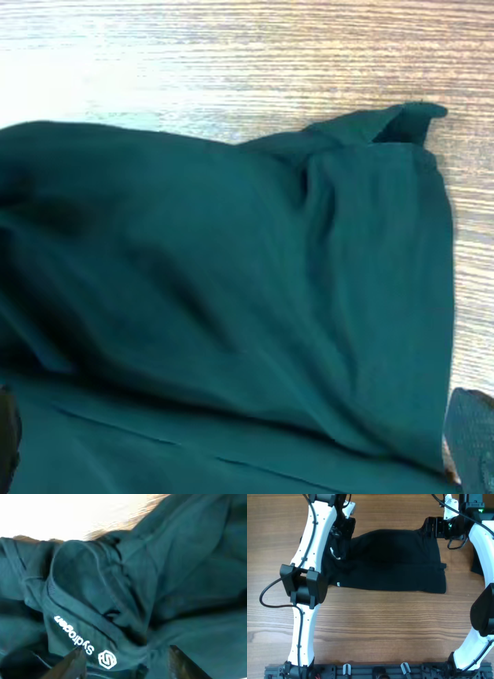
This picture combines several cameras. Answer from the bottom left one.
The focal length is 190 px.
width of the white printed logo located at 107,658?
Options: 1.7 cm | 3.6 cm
1.7 cm
